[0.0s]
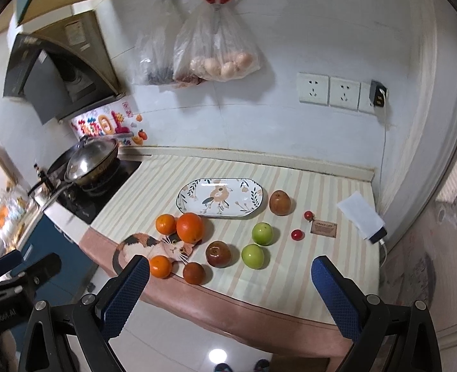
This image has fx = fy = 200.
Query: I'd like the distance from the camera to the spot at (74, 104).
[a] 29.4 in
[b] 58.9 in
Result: a
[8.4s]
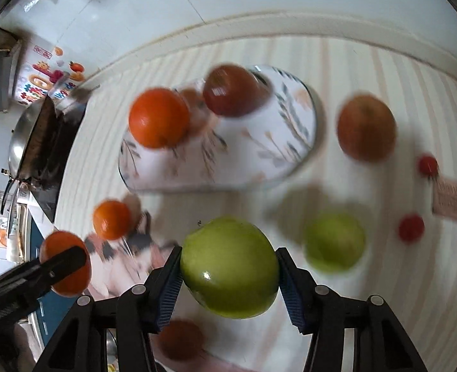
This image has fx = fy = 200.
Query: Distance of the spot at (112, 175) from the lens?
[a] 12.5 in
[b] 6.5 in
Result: a
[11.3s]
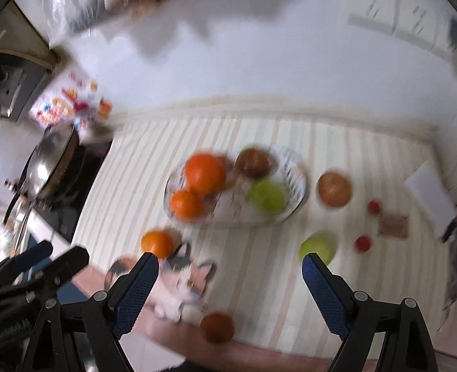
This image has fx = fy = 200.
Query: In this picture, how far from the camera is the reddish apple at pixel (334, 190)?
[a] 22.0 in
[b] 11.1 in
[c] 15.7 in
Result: b
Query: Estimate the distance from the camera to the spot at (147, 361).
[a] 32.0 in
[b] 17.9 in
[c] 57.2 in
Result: a
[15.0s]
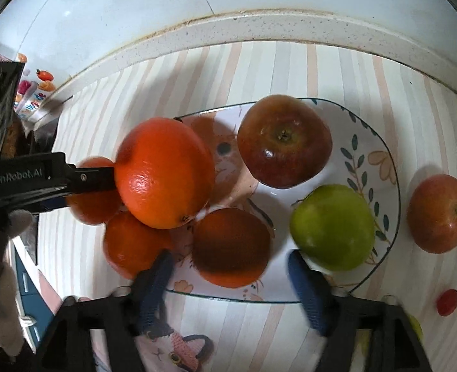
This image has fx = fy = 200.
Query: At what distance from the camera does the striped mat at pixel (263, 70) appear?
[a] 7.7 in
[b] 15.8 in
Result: a
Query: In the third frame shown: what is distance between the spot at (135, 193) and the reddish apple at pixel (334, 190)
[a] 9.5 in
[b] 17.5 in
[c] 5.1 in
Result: b
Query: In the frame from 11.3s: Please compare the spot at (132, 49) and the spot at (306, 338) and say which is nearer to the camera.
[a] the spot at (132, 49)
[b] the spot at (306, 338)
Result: b
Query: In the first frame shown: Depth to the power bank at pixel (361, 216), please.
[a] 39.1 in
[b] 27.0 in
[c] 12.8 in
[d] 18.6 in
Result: d
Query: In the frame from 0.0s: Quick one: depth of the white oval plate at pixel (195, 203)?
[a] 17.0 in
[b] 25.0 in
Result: b
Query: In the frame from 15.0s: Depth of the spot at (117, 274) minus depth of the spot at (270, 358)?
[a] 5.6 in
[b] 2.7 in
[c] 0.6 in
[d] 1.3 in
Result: b
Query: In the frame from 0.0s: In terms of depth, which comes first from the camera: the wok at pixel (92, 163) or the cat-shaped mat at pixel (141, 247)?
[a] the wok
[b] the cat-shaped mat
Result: b
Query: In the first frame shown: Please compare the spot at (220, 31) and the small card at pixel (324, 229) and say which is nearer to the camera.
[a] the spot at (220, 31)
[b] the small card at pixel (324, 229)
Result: a
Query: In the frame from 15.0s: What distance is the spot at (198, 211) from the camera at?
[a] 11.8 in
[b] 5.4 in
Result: b
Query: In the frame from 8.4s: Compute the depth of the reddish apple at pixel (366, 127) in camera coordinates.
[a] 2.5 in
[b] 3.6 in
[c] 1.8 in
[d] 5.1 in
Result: d
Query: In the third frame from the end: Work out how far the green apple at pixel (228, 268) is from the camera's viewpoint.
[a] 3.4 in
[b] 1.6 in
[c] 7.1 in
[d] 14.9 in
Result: a
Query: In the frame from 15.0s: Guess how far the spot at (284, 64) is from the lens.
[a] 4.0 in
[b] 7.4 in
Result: b
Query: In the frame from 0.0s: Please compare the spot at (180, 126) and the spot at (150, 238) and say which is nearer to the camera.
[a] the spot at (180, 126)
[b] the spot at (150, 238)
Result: b
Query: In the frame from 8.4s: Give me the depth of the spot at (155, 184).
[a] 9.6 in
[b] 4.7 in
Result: a
